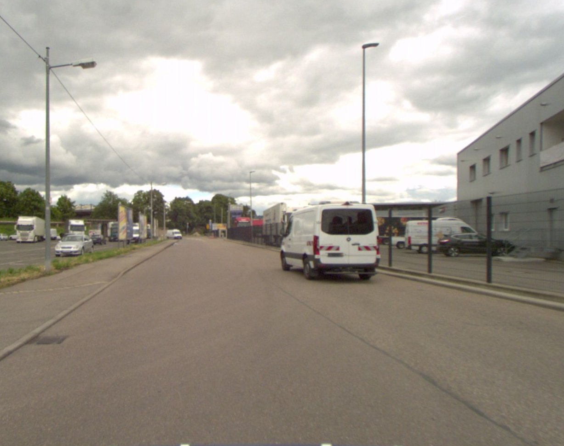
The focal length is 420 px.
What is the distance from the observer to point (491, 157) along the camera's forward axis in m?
39.1

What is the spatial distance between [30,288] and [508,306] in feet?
38.2

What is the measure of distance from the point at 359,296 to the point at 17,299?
8.51 m

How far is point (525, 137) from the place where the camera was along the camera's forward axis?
31.3 meters

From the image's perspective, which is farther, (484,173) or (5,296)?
(484,173)

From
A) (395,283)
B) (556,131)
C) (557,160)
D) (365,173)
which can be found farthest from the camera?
(556,131)

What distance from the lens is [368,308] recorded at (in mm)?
9214

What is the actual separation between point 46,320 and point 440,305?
26.8ft

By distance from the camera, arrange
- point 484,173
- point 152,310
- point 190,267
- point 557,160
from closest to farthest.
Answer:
point 152,310 → point 190,267 → point 557,160 → point 484,173

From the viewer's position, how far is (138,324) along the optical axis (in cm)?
740

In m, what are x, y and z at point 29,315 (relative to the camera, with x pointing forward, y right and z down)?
(7.53, -5.14, 1.89)

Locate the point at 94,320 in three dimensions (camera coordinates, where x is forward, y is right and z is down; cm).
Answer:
(765, -376, 194)

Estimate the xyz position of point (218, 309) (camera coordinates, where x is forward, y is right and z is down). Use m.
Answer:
(8.81, -1.44, 1.84)

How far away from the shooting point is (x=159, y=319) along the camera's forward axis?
7844mm

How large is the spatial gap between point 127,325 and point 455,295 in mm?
7942

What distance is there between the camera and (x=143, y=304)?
9482mm

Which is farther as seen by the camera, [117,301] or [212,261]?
[212,261]

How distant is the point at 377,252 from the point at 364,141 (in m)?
8.62

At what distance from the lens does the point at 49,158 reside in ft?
44.5

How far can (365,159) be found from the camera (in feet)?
64.2

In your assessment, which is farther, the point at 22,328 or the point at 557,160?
the point at 557,160

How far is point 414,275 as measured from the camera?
1447 cm

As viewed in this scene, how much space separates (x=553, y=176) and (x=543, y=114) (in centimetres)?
389
